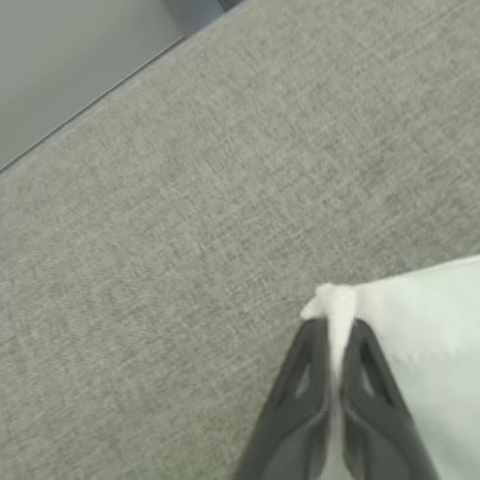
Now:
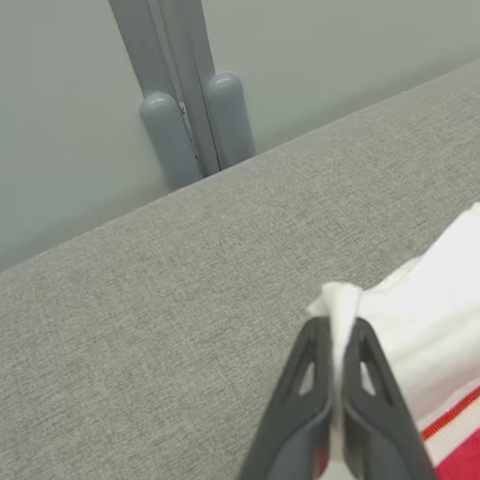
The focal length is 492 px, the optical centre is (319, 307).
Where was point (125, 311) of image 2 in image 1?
[20, 406]
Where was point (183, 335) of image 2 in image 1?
[134, 478]
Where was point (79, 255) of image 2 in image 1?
out of view
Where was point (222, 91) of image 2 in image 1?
out of view
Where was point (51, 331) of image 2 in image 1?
out of view
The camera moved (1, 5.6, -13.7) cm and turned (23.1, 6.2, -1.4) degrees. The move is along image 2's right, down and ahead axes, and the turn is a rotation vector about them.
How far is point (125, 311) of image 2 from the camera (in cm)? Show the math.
Same point in image 1: (20, 406)
Lens distortion: small
With the camera's turn undone = (20, 406) rotated by (-23.1, -6.2, 1.4) degrees = (-135, 655)
Parallax in y = 655 - 311 = 344 px
Pixels from centre = 655 - 307 = 348 px
Depth = (focal length * move down - pixels from centre * move ahead) / parallax = (492 * 5.6 - 348 * (-13.7)) / 344 = (2755.2 - (-4767.6)) / 344 = 7522.8 / 344 = 21.9 cm
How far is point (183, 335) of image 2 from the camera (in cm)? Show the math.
Same point in image 1: (134, 478)
Lens distortion: small
With the camera's turn undone = (134, 478) rotated by (-23.1, -6.2, 1.4) degrees = (-3, 768)
Parallax in y = 768 - 335 = 433 px
Pixels from centre = 768 - 307 = 461 px
Depth = (focal length * move down - pixels from centre * move ahead) / parallax = (492 * 5.6 - 461 * (-13.7)) / 433 = (2755.2 - (-6315.7)) / 433 = 9070.9 / 433 = 20.9 cm
